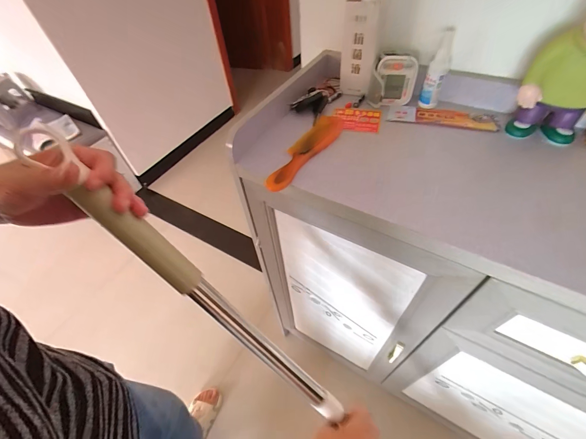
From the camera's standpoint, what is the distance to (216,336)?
1.149 meters

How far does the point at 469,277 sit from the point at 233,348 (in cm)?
100.7

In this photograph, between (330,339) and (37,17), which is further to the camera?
(37,17)

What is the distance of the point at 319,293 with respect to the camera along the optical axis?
0.673 metres

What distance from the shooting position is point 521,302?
344 millimetres

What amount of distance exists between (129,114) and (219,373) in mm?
1368

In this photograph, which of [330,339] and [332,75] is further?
[330,339]

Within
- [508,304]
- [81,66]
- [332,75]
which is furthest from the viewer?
[81,66]

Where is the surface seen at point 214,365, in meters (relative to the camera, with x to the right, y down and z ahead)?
(-0.310, 0.577, 1.109)

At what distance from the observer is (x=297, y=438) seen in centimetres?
97.3

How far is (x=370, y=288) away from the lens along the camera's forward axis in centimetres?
52.3

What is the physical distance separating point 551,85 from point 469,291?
0.318 meters

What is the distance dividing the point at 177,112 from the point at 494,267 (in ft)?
5.697

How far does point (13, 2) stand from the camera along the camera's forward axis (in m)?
1.080

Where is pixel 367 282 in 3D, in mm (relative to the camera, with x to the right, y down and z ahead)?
(136, 116, 517)

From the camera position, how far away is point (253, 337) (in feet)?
1.137

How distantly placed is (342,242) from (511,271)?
0.222 meters

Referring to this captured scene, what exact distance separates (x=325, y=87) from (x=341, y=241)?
344 millimetres

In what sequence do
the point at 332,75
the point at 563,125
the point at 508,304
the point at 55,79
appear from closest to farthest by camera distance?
the point at 508,304 → the point at 563,125 → the point at 332,75 → the point at 55,79

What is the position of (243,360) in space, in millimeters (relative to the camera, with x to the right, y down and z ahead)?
(-197, 557, 1114)

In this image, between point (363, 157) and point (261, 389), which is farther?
point (261, 389)

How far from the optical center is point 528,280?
31.9 cm

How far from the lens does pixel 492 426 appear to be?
67.3cm
